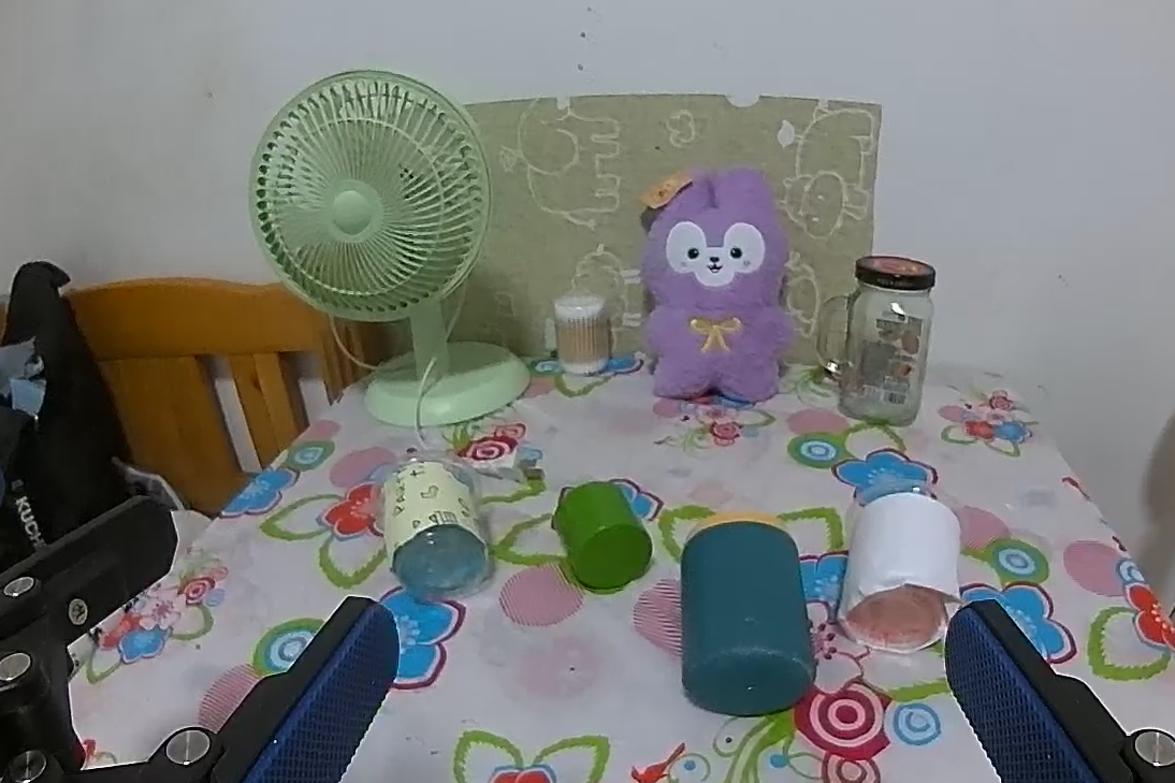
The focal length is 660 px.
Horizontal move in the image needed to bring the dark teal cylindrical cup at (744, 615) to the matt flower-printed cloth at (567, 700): left.
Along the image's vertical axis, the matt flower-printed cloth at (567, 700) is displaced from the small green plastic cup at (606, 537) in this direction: down.
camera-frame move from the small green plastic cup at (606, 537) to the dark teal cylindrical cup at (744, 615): 7.2cm to the right, 2.4cm down and 7.6cm back
